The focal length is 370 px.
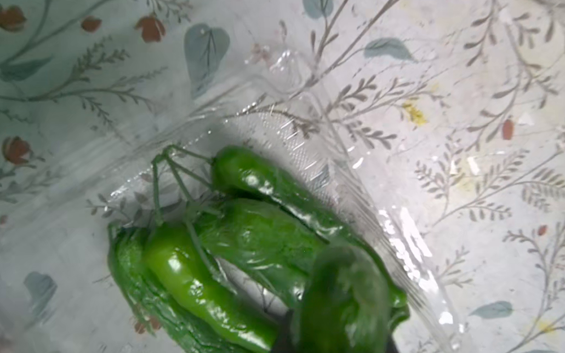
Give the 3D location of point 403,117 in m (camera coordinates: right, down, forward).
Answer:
(0.061, -0.028, 0.179)

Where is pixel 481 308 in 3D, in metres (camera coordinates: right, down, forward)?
(0.114, 0.070, 0.210)

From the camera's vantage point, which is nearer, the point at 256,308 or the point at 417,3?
the point at 417,3

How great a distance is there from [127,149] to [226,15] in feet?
0.24

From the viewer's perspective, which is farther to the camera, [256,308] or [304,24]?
[256,308]

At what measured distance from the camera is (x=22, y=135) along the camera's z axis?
17.7 centimetres

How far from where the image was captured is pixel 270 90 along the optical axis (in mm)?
174

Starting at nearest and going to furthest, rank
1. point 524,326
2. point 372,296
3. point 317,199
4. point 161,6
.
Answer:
point 372,296, point 161,6, point 317,199, point 524,326

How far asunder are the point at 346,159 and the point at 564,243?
13.9 cm

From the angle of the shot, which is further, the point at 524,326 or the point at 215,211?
the point at 524,326

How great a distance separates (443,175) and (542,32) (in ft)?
0.28

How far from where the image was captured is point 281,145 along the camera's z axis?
0.594ft

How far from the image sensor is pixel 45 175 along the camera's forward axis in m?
0.18

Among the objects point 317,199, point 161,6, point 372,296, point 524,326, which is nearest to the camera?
point 372,296

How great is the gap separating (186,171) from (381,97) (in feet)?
0.33

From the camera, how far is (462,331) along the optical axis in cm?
21.3

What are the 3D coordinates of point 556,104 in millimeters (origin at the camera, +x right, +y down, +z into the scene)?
(148, -36, 179)

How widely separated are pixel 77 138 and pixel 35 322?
0.281 feet

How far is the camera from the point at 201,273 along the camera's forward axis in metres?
0.17

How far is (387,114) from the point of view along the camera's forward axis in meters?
0.18

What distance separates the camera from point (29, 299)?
0.649 feet

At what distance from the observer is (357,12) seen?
165 millimetres

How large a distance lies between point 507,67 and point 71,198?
22.1 centimetres
